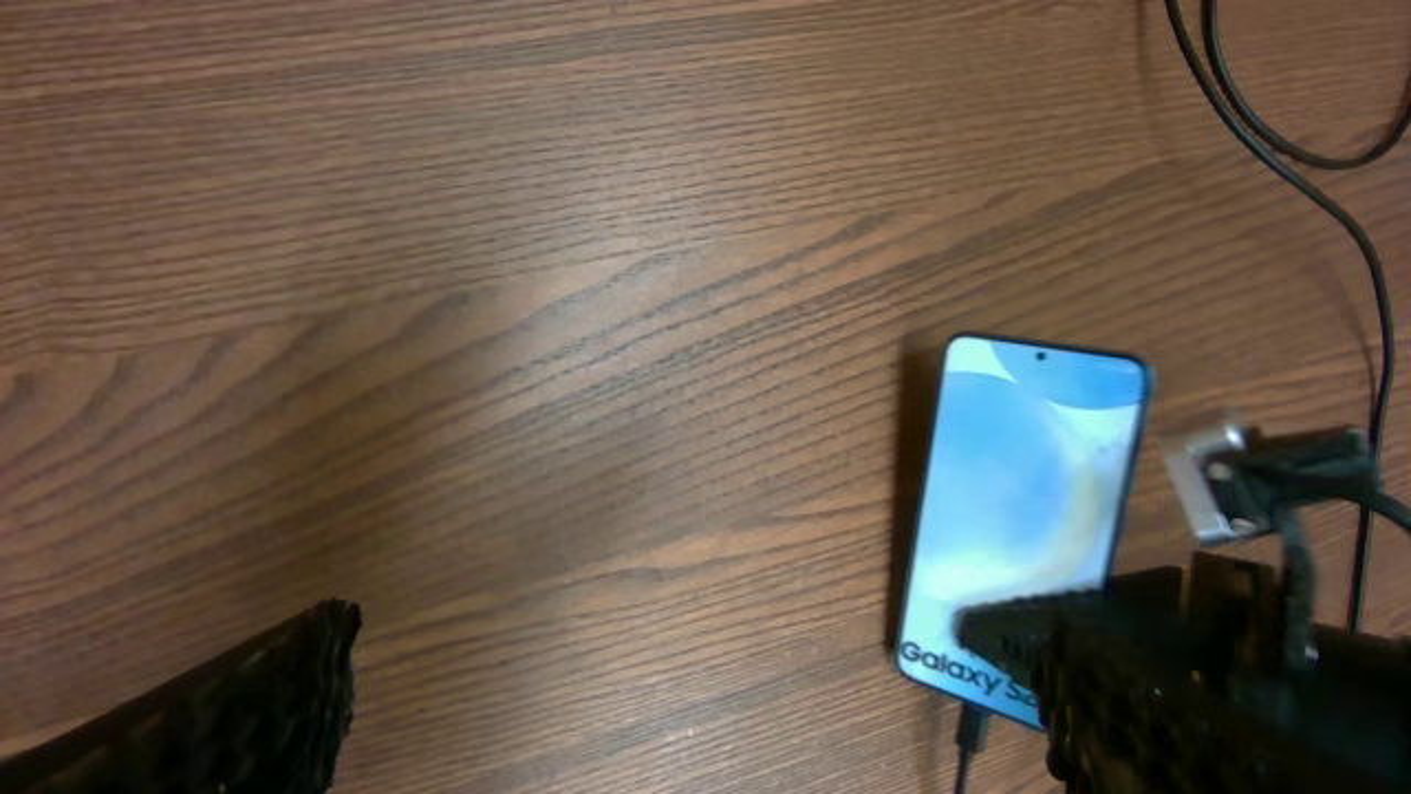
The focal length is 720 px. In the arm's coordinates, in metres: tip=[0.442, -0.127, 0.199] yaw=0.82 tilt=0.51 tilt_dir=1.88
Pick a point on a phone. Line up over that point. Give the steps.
Phone: at (1041, 411)
Where the gripper would land: (571, 469)
Error right in the picture ≈ 0.176 m
Error up in the picture ≈ 0.027 m
Picture right, in the arm's axes = (cos(yaw), sin(yaw)) = (cos(0.82), sin(0.82)) = (0.682, 0.731)
Picture up, in the arm's axes = (-sin(yaw), cos(yaw)) = (-0.731, 0.682)
Move = error right × picture right + error up × picture up = 0.176 × (0.682, 0.731) + 0.027 × (-0.731, 0.682) = (0.100, 0.147) m
Target = tip + move = (0.442, -0.127) + (0.100, 0.147) = (0.542, 0.020) m
Length of the move = √(0.100² + 0.147²) = 0.178 m
Lined up already (within 0.02 m)? 0.178 ≥ 0.02, so no
